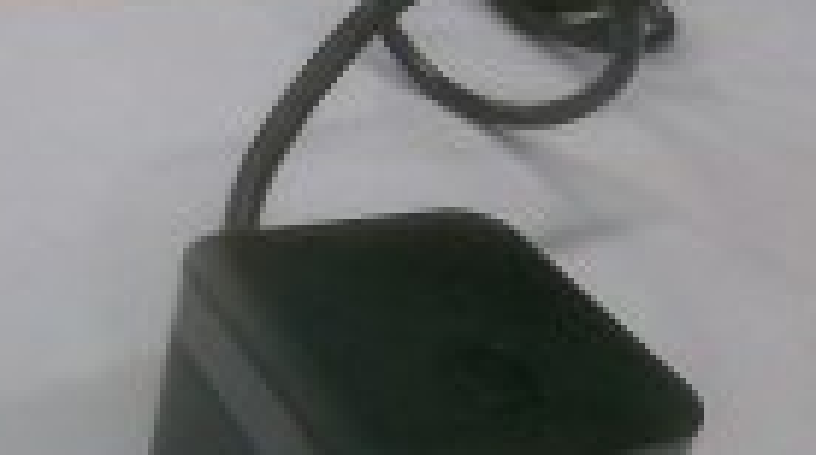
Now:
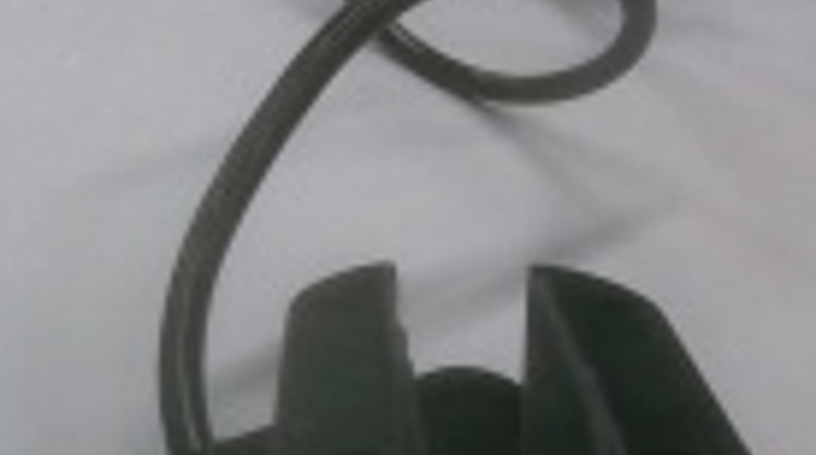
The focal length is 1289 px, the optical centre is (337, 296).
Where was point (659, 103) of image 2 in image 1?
[655, 144]
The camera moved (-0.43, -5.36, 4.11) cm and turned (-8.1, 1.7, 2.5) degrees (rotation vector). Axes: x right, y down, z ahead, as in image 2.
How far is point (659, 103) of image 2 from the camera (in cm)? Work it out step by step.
Match in image 1: (655, 144)
Lens distortion: small
Corrected for the turn = (655, 144) rotated by (8.1, -1.7, -2.5) degrees = (612, -57)
Parallax in y = -57 - 103 = -160 px
Pixels from centre = -57 - 296 = -353 px
Depth = (focal length × move down - pixels from centre × move ahead) / parallax = (1289 × (-5.36) - (-353) × 4.11) / (-160) = (-6909.04 - (-1450.83)) / (-160) = -5458.21 / (-160) = 34.1 cm
